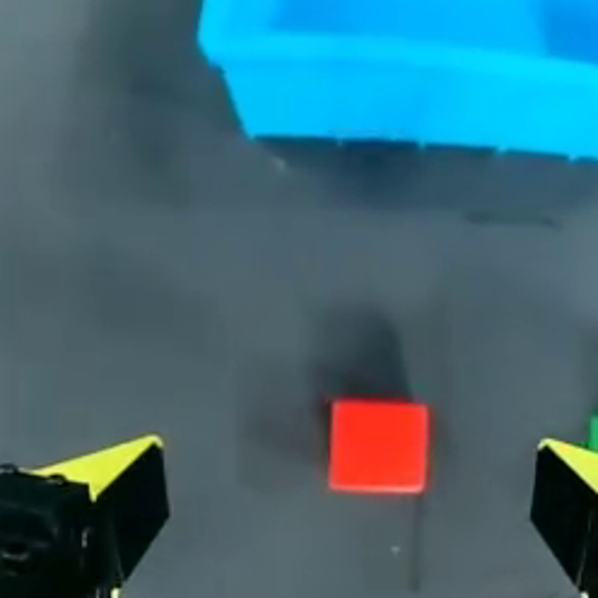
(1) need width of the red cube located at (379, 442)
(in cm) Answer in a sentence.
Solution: The true width of the red cube located at (379, 442) is 3.1 cm.
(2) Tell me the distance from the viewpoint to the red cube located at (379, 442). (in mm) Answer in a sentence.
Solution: From the viewpoint of this photo, the red cube located at (379, 442) is 154 mm away.
